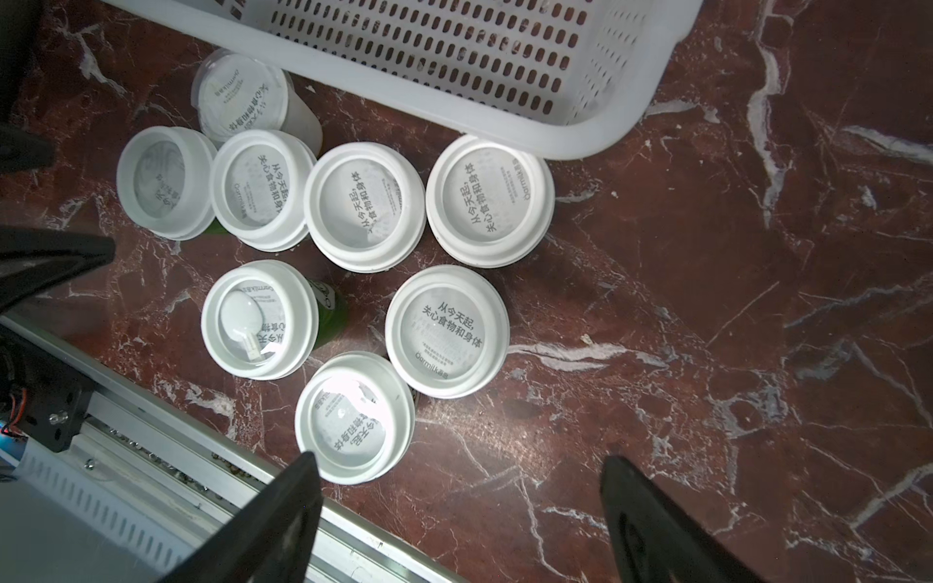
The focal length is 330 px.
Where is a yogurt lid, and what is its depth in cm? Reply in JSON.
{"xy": [490, 185], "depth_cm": 18.7}
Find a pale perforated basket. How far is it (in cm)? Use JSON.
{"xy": [539, 76], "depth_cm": 24.3}
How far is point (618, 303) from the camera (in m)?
0.238
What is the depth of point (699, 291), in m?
0.229
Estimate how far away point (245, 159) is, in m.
0.212
